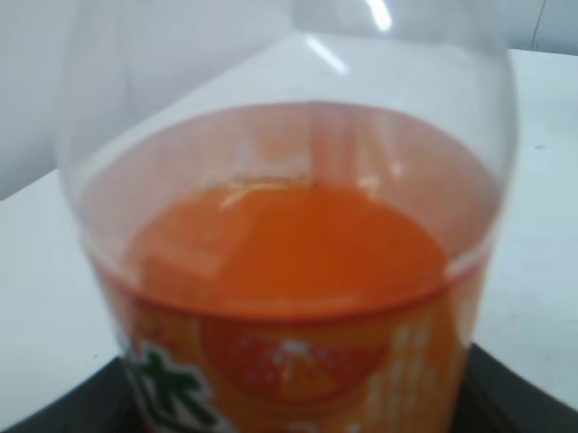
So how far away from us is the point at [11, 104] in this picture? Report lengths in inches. 13.7 inches
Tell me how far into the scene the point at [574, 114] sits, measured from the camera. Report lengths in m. 0.435 metres
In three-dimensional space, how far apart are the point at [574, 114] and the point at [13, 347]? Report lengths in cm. 49.3 centimetres
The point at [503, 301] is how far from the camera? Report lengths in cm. 24.8 centimetres
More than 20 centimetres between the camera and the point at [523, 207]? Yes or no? yes
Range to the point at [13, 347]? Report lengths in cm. 23.2 centimetres
